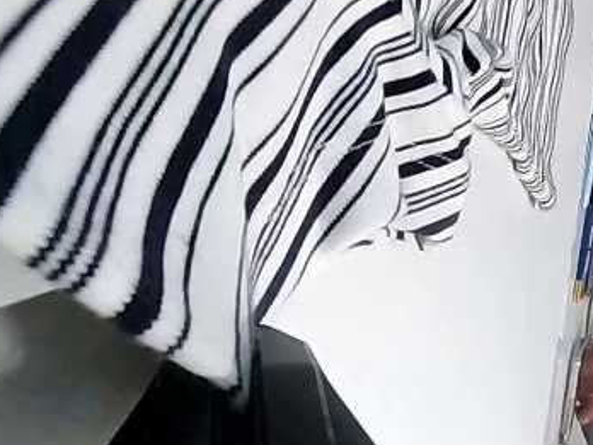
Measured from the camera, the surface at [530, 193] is 14.5in away.
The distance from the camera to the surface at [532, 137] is 13.6in.
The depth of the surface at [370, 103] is 5.3in.
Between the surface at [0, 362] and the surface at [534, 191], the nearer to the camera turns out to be the surface at [0, 362].
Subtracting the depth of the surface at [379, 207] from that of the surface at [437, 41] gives 1.6in.
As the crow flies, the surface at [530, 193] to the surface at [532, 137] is 1.6in.
